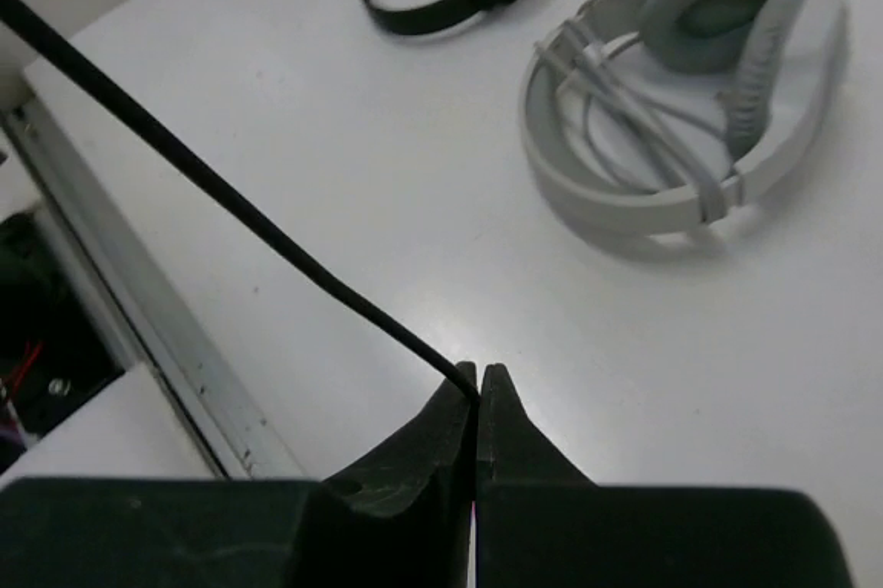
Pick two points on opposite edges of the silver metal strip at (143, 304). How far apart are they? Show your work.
Physical size ≈ 4.0 cm
Edge pixels: (127, 317), (172, 285)
Size in the image = √((172 − 127)² + (317 − 285)²) = 55 px
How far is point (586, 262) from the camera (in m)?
0.397
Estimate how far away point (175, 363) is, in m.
0.416
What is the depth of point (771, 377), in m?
0.347
